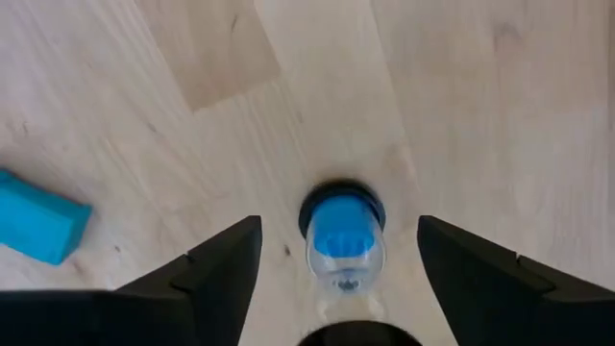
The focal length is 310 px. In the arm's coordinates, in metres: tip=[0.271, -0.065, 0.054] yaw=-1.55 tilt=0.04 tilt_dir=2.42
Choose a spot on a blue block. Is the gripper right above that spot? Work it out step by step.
Blue block: pixel (43, 220)
Going straight down, the gripper lands at: (333, 167)
Error right in the image ≈ -0.150 m
Error up in the image ≈ -0.025 m
Image right, in the arm's axes = (cos(yaw), sin(yaw)) = (cos(-1.55), sin(-1.55)) = (0.021, -1.000)
Image up, in the arm's axes = (-sin(yaw), cos(yaw)) = (1.000, 0.021)
Move = error right × image right + error up × image up = -0.150 × (0.021, -1.000) + (-0.025) × (1.000, 0.021) = (-0.028, 0.149) m
Target = tip + move = (0.271, -0.065) + (-0.028, 0.149) = (0.243, 0.084) m
Distance to move = √((-0.028)² + 0.149²) = 0.152 m
Lined up (within 0.02 m)? 0.152 ≥ 0.02, so no
